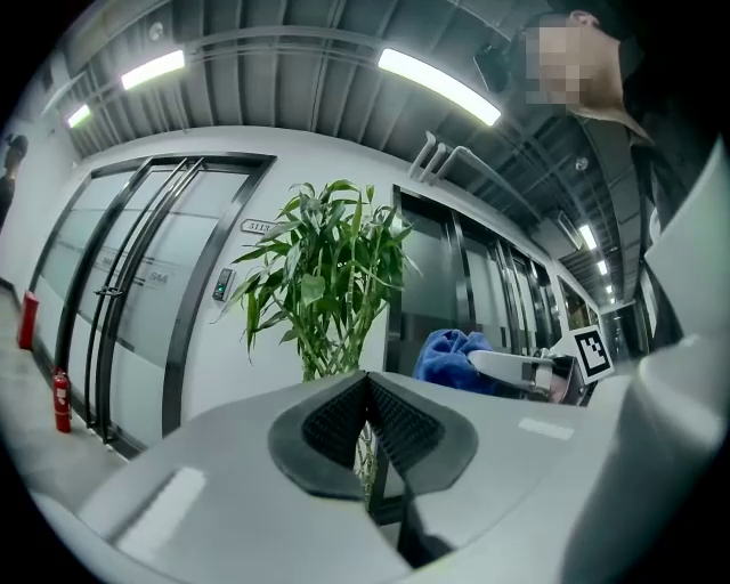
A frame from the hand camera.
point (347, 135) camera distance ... 164.1 centimeters.
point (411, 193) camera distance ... 152.0 centimeters.
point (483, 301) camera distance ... 146.4 centimeters.
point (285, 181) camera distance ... 120.9 centimeters.
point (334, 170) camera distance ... 140.4 centimeters.
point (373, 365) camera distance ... 94.3 centimeters.
